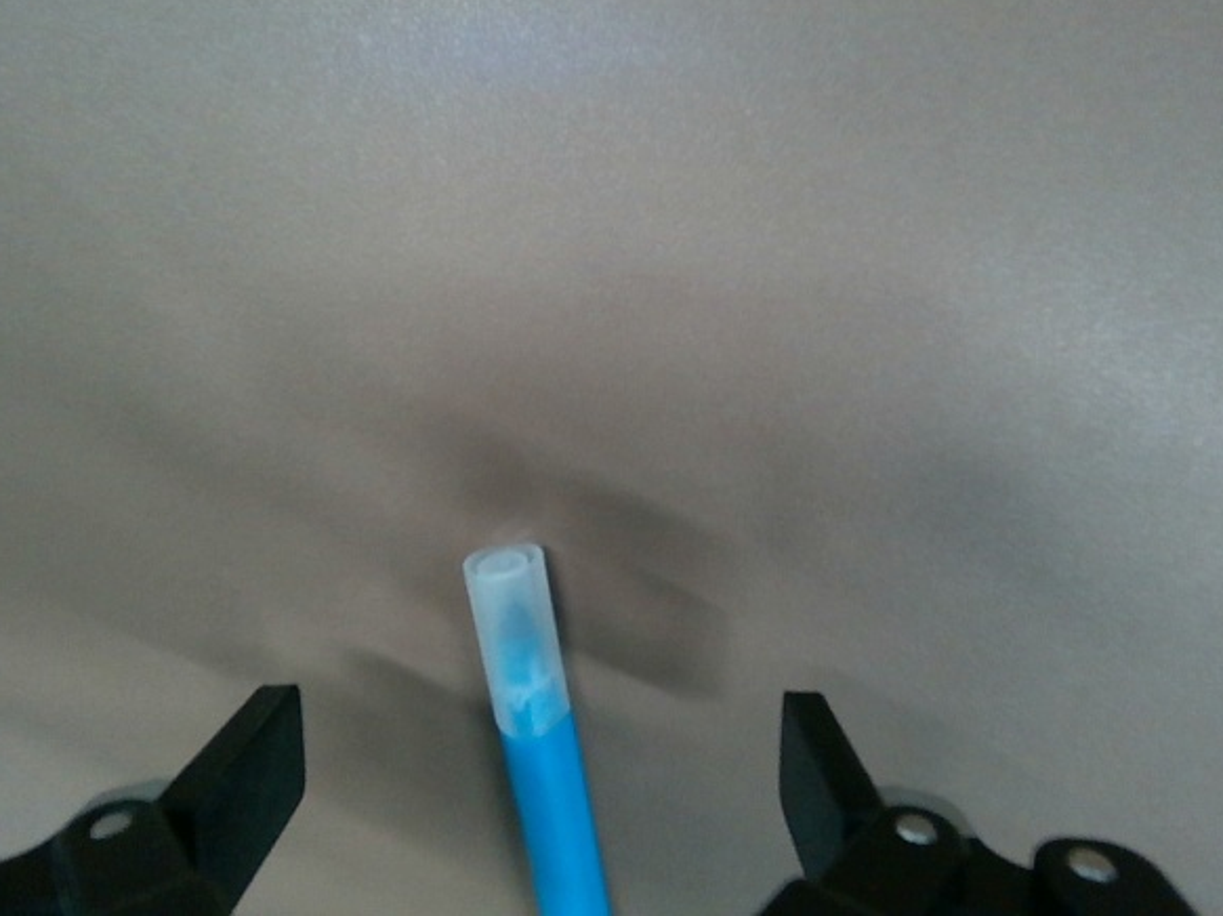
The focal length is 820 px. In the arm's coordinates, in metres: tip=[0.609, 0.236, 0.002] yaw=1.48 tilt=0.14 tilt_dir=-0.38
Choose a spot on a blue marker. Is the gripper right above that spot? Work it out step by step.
Blue marker: at (555, 801)
Spot straight below the gripper: (550, 711)
Offset right in the image ≈ 0.001 m
Offset up in the image ≈ -0.020 m
Image right, in the arm's axes = (cos(yaw), sin(yaw)) = (cos(1.48), sin(1.48)) = (0.091, 0.996)
Image up, in the arm's axes = (-sin(yaw), cos(yaw)) = (-0.996, 0.091)
Move = offset right * image right + offset up * image up = 0.001 * (0.091, 0.996) + (-0.020) * (-0.996, 0.091) = (0.020, -0.001) m
Target = tip + move = (0.609, 0.236) + (0.020, -0.001) = (0.629, 0.235) m
Length of the move = sqrt(0.020^2 + (-0.001)^2) = 0.02002 m
Lined up (within 0.02 m)? 0.02002 >= 0.02, so no
